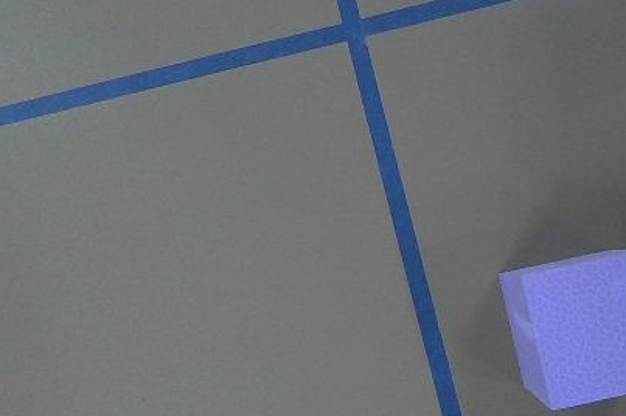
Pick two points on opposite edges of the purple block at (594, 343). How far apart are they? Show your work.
True size: about 6.2 cm
Endpoints: (576, 258), (606, 398)
Size in the image = sqrt((606 - 576)^2 + (398 - 258)^2) = 143 px
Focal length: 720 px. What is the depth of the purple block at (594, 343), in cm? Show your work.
Depth = focal length * true size / size in the image = 720 * 6.2 / 143 = 31.2 cm
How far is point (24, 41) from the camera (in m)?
0.388
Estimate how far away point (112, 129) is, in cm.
38.6
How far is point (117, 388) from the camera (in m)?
0.380
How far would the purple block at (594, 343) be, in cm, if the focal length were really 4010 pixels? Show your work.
Depth = focal length * true size / size in the image = 4010 * 6.2 / 143 = 173.9 cm
